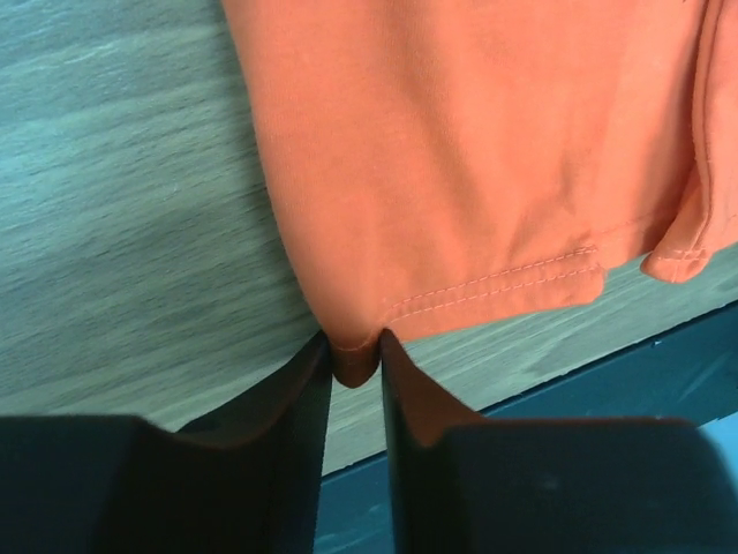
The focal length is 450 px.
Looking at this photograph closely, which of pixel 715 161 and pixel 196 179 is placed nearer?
pixel 196 179

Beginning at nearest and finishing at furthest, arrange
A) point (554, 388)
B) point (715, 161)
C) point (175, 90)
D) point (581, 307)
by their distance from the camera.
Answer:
point (175, 90) < point (715, 161) < point (581, 307) < point (554, 388)

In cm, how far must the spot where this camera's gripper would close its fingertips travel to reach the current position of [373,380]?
3.0

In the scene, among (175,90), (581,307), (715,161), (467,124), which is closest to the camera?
(175,90)

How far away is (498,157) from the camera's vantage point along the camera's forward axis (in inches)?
4.98

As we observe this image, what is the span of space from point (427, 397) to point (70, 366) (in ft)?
0.333

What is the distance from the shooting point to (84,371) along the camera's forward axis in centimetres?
12.7

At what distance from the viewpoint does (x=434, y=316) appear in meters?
0.151

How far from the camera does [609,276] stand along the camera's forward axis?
0.184 m

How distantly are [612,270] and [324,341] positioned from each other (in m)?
0.125

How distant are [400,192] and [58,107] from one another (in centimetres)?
7.9

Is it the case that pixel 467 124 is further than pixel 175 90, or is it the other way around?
pixel 467 124

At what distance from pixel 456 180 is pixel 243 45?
64 mm

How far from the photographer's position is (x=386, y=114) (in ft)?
0.365

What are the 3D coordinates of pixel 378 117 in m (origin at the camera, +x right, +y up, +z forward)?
(0.002, 0.041, 0.111)

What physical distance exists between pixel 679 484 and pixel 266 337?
12.4cm

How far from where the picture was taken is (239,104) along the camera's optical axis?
101 millimetres

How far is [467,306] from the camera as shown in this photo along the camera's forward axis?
0.498 feet

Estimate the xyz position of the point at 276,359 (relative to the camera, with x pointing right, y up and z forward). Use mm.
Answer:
(-32, -25, 149)

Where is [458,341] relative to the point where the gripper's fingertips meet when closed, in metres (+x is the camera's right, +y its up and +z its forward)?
(0.040, -0.004, 0.027)

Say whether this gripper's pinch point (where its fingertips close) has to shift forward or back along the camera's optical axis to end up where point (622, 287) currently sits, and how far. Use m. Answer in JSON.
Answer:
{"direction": "forward", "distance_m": 0.044}

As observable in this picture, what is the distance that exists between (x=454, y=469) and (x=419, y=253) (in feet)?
0.355

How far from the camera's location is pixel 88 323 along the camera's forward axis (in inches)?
4.67

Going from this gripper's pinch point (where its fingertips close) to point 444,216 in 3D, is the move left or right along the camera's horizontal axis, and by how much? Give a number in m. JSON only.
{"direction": "right", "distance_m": 0.027}

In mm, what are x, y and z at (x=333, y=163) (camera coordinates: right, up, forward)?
(-10, 30, 112)

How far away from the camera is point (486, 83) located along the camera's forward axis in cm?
11.4
